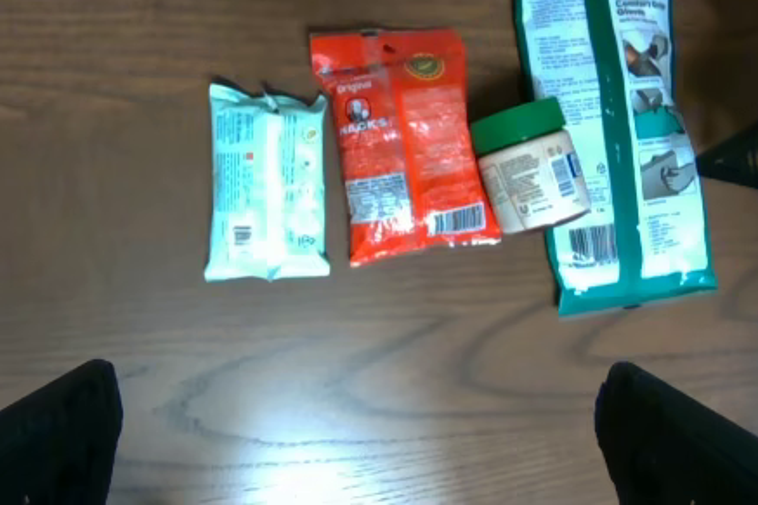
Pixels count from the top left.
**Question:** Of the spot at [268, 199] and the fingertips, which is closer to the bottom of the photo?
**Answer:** the fingertips

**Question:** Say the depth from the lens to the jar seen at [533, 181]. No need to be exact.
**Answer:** 373 millimeters

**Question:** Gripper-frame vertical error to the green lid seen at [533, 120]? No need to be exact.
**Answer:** down 49 millimeters

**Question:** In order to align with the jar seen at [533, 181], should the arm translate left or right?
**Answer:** right

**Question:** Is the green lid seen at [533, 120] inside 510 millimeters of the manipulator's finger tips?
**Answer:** yes

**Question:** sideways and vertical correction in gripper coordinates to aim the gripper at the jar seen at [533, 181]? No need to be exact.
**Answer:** right 118 millimeters / down 85 millimeters

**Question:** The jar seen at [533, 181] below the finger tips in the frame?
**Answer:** no

